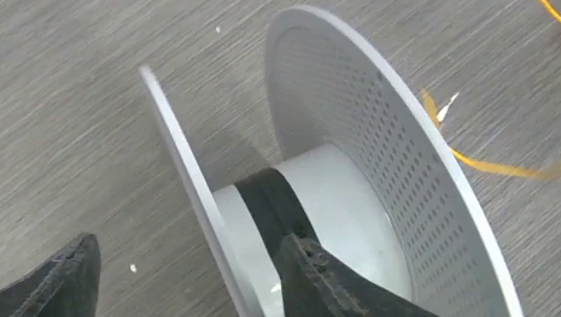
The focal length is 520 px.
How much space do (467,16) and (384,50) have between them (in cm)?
6.7

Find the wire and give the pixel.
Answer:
(545, 4)

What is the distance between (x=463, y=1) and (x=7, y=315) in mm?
386

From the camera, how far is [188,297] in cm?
31.6

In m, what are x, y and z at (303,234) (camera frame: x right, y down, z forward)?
(0.007, 0.026, 0.180)

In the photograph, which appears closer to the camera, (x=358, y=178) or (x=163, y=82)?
(x=358, y=178)

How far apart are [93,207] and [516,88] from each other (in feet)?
0.98

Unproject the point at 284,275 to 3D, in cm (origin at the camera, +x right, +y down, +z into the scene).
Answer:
(0.1, 3.3, 14.7)

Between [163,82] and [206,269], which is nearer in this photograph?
[206,269]

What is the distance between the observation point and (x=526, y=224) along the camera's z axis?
1.174ft

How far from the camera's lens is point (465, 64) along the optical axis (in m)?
0.38

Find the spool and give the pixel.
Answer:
[372,138]

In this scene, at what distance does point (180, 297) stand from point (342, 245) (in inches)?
6.56

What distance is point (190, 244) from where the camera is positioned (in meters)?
0.33

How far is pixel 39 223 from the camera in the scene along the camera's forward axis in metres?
0.32

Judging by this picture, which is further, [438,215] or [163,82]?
[163,82]

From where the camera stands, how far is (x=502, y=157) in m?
0.37

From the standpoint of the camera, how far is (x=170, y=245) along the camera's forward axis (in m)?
0.32

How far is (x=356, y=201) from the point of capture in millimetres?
190
